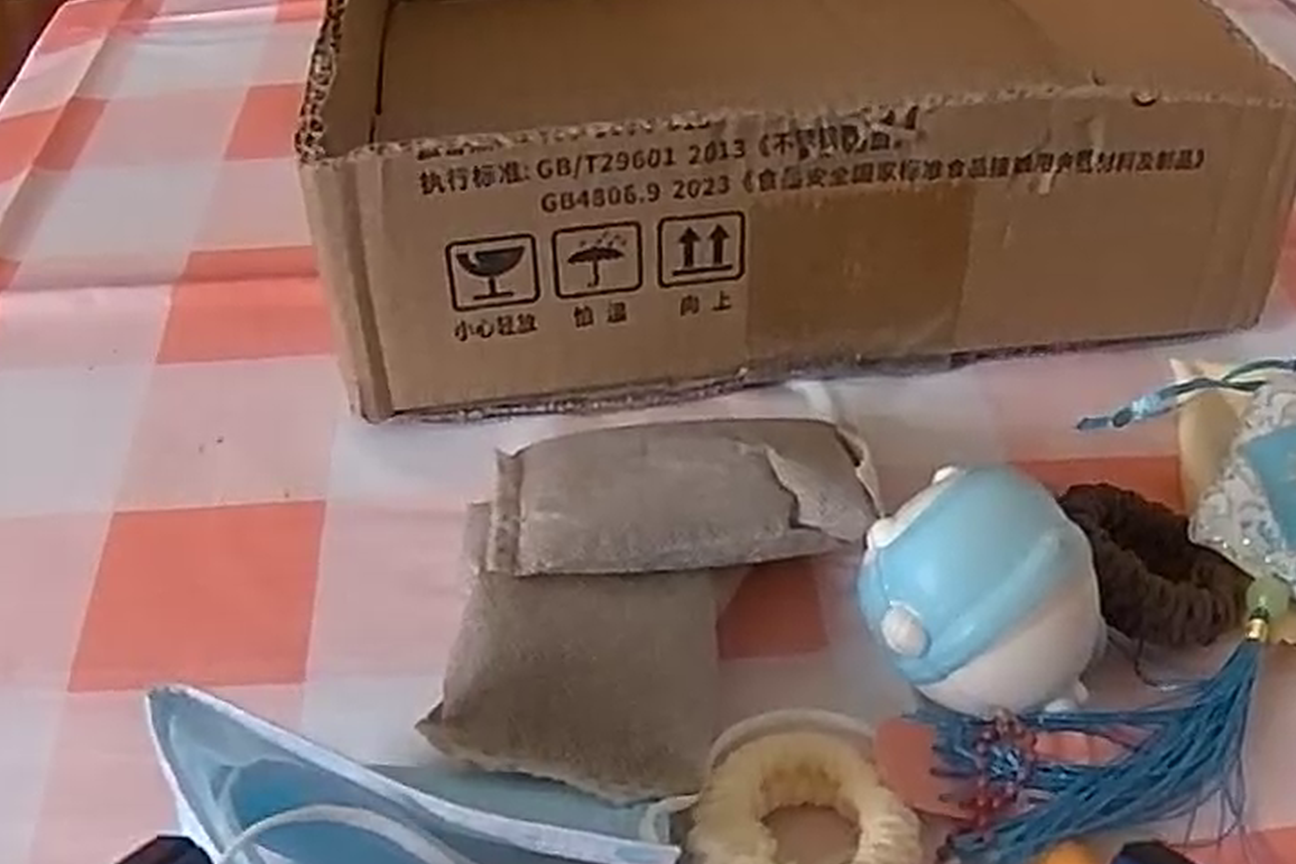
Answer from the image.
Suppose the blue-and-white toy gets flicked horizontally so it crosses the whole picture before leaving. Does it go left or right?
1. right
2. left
2.
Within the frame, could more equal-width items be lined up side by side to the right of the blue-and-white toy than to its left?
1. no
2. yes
1.
